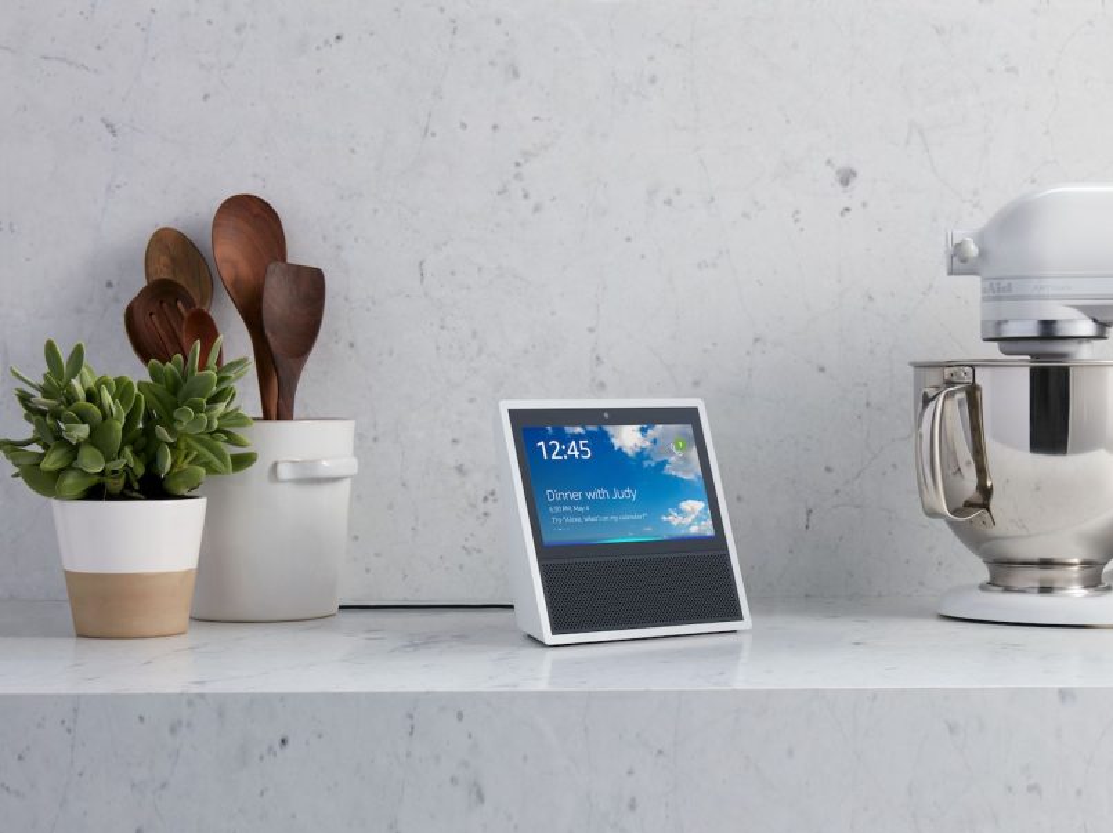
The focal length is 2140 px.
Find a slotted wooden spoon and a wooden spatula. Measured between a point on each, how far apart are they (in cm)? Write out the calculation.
Slotted wooden spoon: pixel (158, 319), depth ≈ 185.9 cm
Wooden spatula: pixel (248, 271), depth ≈ 186.0 cm
Gap across the image ≈ 9.0 cm
Depth gap = 186.0 - 185.9 = 0.1 cm
Total distance = √(gap across the image² + depth gap²) = √(9.0² + 0.1²) = 9.0 cm
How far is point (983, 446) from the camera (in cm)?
173.6
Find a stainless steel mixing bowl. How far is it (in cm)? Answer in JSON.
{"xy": [1047, 462], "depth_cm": 172.6}
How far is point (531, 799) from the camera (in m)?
1.441
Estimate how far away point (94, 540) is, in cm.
164.4
